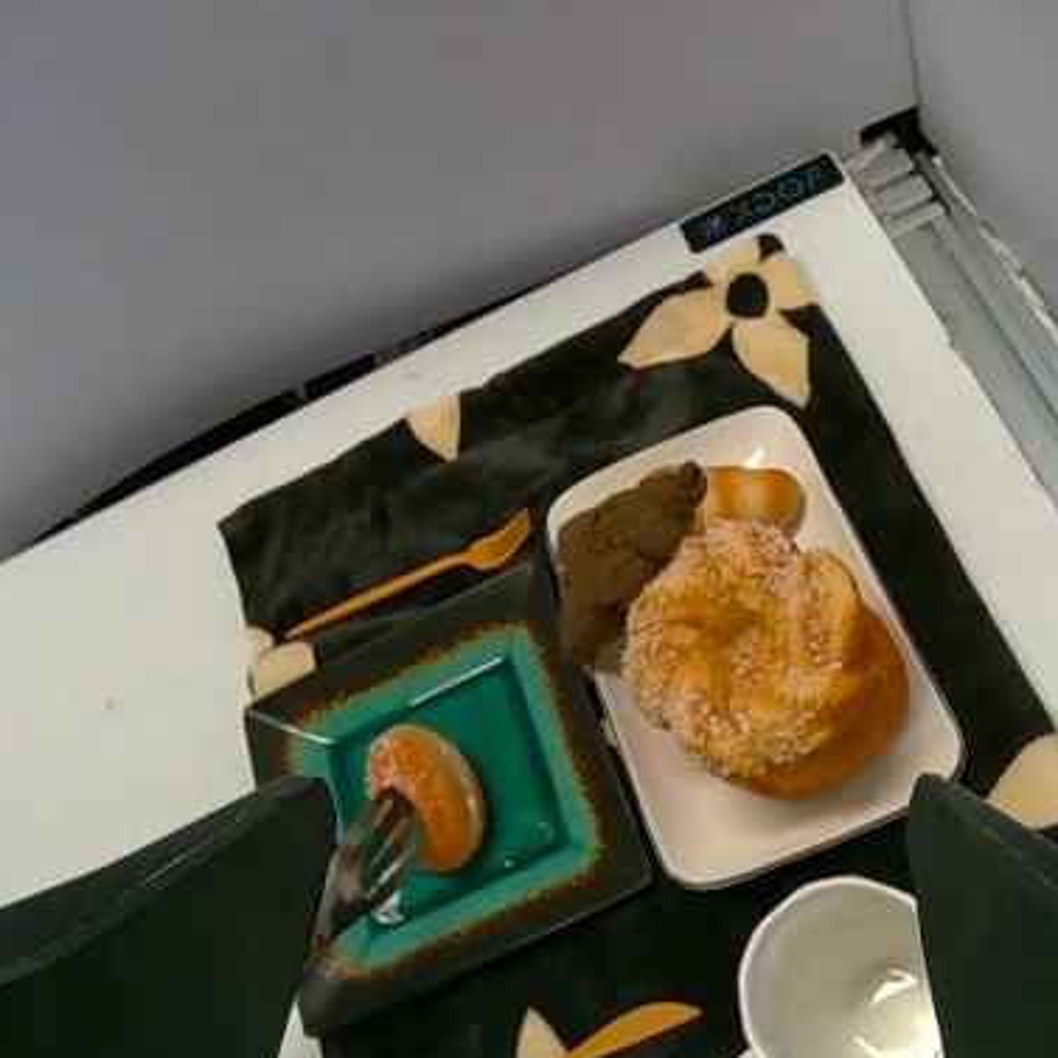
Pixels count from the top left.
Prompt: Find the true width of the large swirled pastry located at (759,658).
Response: 5.1 inches

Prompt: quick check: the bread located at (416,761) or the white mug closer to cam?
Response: the white mug

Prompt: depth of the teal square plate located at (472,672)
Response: 25.0 inches

